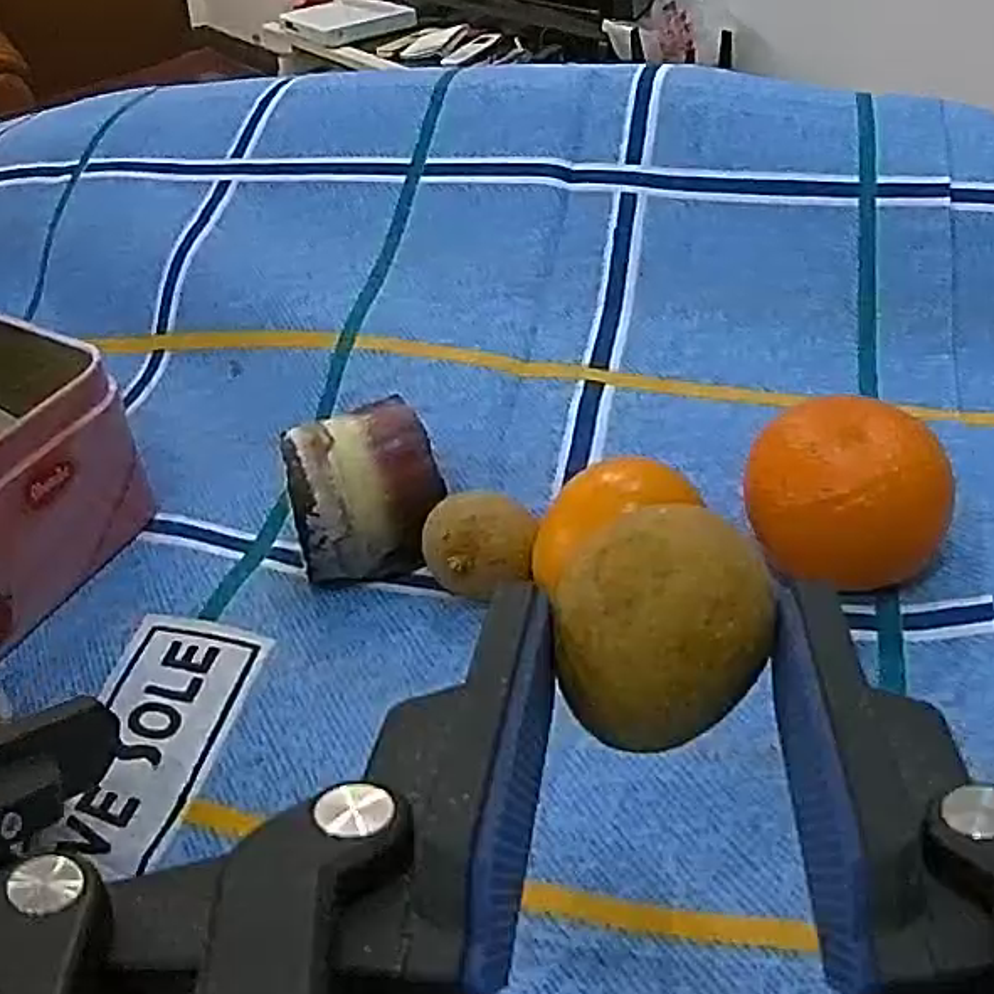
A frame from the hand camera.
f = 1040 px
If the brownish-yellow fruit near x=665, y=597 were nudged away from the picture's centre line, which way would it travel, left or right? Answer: right
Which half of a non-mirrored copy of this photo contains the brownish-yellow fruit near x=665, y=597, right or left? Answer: right
